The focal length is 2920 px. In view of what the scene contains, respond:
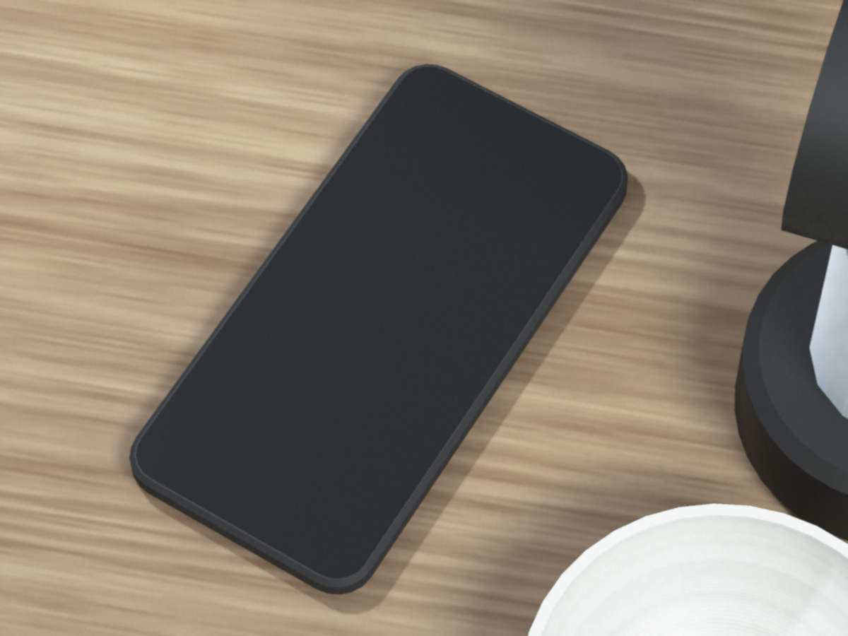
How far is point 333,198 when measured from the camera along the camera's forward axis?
2.717 feet

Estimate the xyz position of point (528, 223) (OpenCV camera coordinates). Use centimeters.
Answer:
(2.9, -2.7, 82.3)

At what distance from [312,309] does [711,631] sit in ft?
0.469

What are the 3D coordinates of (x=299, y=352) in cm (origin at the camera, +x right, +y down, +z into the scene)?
(-3.4, 1.0, 80.5)

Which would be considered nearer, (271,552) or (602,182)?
(271,552)

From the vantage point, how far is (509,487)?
794 millimetres

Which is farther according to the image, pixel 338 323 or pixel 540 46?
pixel 540 46

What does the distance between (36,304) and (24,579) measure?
8.4 cm

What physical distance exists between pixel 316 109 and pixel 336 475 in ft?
0.401

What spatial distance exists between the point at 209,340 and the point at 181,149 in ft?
0.222

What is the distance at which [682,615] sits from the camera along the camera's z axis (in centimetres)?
76.8

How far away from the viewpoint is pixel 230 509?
2.569 feet

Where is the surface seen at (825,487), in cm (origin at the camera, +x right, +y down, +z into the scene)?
(10.5, 4.4, 76.1)

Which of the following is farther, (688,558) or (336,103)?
(336,103)

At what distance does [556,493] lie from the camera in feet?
2.602

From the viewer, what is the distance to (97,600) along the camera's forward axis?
780 millimetres

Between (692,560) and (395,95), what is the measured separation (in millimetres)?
171

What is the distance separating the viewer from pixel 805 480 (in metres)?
0.765

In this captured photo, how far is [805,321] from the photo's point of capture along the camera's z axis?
777 millimetres

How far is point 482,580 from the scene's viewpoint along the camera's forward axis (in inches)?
30.76

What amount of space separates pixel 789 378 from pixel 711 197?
8.5cm
